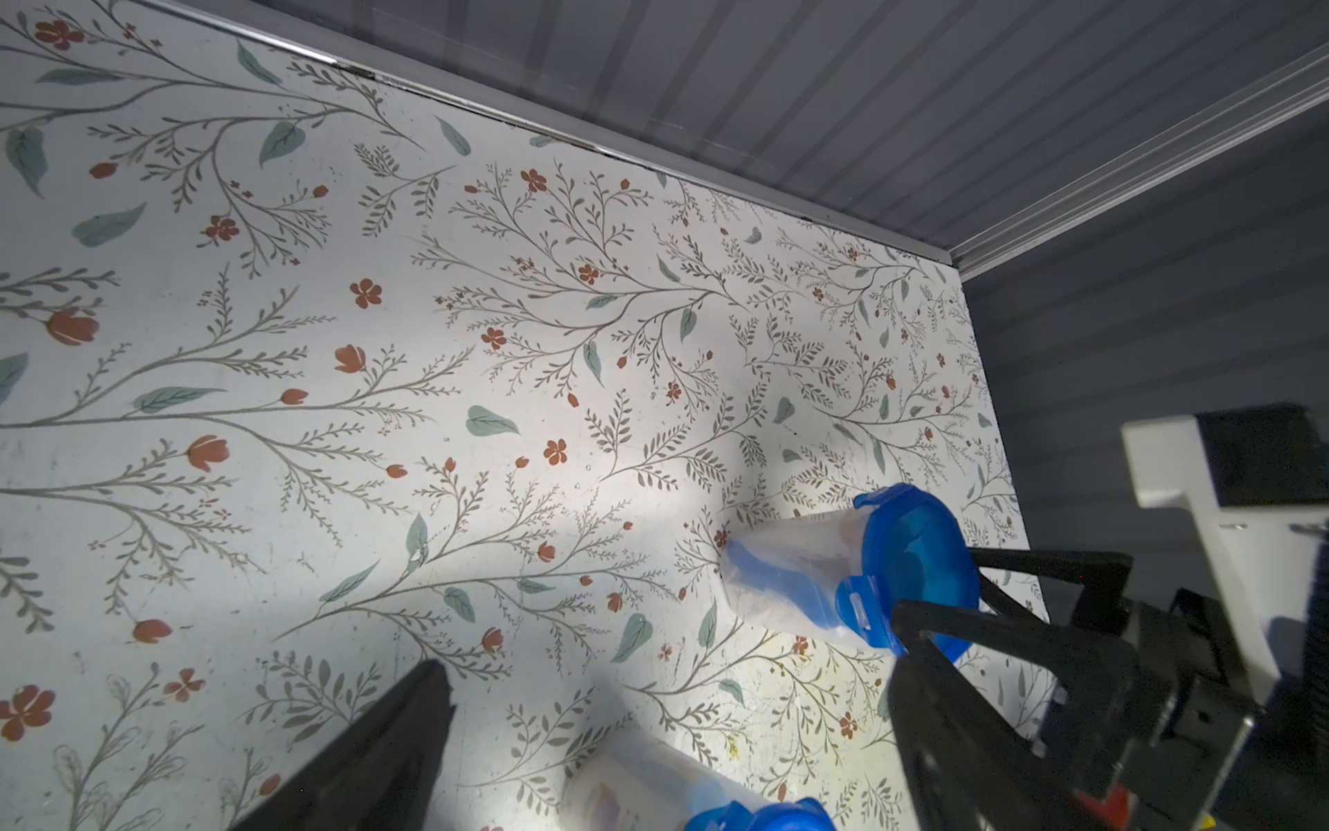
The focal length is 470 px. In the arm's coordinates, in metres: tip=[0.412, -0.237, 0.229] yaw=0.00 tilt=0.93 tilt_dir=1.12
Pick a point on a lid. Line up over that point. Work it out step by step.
Lid: pixel (916, 552)
Going straight down, the gripper lands at: (477, 623)
Gap right in the picture ≈ 0.182 m
Gap up in the picture ≈ 0.033 m
Picture right, in the arm's axes = (cos(yaw), sin(yaw)) = (cos(0.00), sin(0.00)) = (1.000, 0.000)
Picture up, in the arm's axes = (-sin(yaw), cos(yaw)) = (0.000, 1.000)
Move = gap right × picture right + gap up × picture up = 0.182 × (1.000, 0.000) + 0.033 × (0.000, 1.000) = (0.182, 0.033) m
Goal = tip + move = (0.412, -0.237) + (0.182, 0.033) = (0.594, -0.204) m
Distance to move = √(0.182² + 0.033²) = 0.185 m
Lined up already (within 0.02 m)? 0.185 ≥ 0.02, so no
